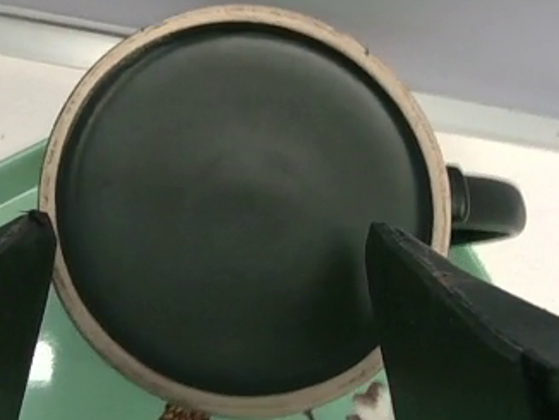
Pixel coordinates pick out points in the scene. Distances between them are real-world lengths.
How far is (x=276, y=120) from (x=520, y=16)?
4.90 inches

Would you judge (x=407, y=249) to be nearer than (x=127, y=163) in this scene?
Yes

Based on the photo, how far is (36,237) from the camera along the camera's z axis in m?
0.139

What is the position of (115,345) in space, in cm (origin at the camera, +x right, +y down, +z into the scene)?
(-3.6, 2.9, 14.7)

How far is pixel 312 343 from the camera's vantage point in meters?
0.158

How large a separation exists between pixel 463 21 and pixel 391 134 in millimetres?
103

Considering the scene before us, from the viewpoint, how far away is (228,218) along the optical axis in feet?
0.521

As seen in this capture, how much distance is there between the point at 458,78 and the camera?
0.303 metres

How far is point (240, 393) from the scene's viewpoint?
154mm

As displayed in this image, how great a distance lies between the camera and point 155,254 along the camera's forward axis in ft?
0.505

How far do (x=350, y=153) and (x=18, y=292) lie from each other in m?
0.082

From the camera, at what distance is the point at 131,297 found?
15.1 cm

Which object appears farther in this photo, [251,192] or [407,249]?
[251,192]

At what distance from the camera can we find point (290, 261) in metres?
0.160

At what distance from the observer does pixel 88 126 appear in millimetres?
155

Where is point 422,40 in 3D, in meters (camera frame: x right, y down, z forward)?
(0.057, -0.068, 0.269)

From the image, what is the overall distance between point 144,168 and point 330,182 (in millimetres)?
44

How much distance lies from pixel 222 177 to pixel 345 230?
32 millimetres

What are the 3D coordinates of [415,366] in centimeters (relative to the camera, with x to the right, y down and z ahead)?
(2.2, 2.5, 11.4)

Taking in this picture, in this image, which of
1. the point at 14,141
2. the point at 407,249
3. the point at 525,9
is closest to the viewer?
the point at 407,249

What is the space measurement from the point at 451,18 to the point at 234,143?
127 mm

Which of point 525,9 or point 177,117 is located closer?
point 177,117

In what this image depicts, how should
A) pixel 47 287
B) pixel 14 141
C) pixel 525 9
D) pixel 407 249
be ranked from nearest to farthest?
pixel 407 249 → pixel 47 287 → pixel 525 9 → pixel 14 141
